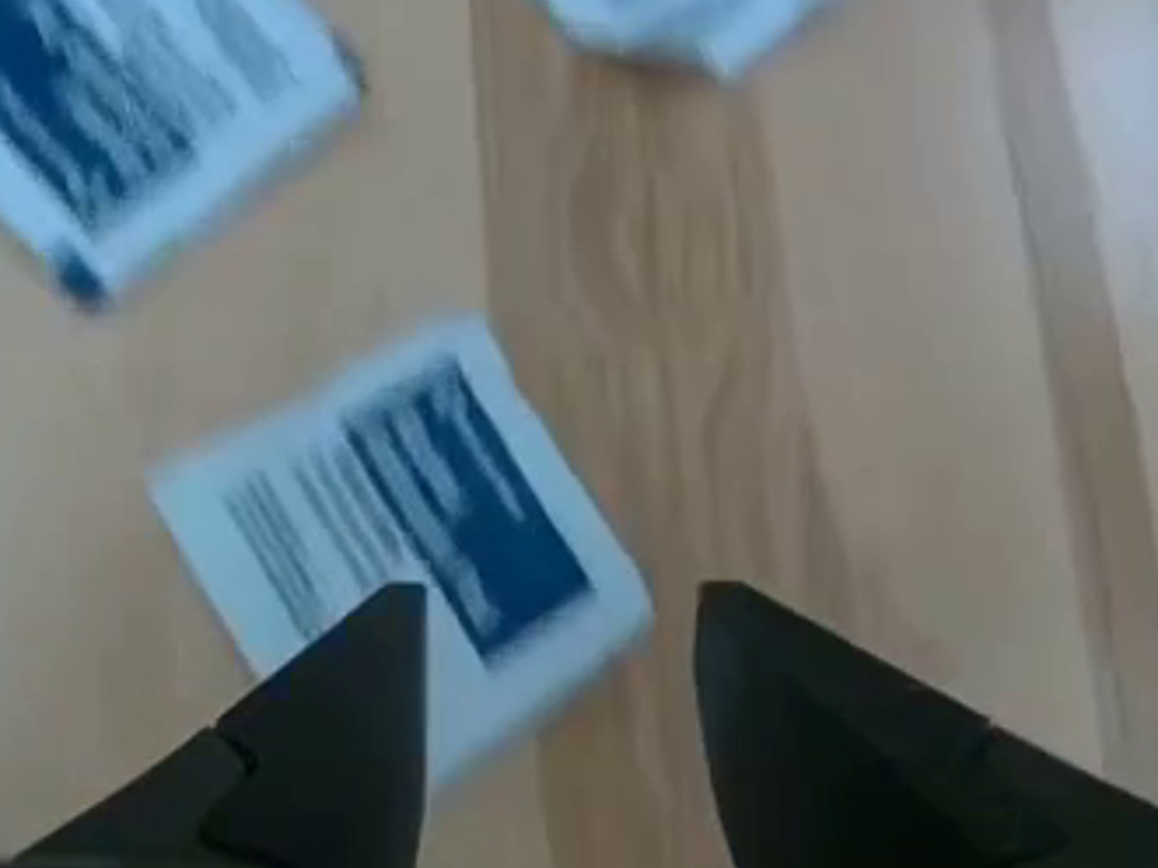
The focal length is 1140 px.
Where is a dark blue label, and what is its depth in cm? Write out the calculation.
Pixel: (453, 491)
Endpoints: (395, 393), (538, 626)
Size in pixels = √((538 − 395)² + (626 − 393)²) = 273 px
Actual size ≈ 3.6 cm
Depth = focal length × actual size / size in pixels = 1140 × 3.6 / 273 = 15.0 cm
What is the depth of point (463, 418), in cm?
15.2
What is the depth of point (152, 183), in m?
0.15
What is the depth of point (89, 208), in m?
0.14
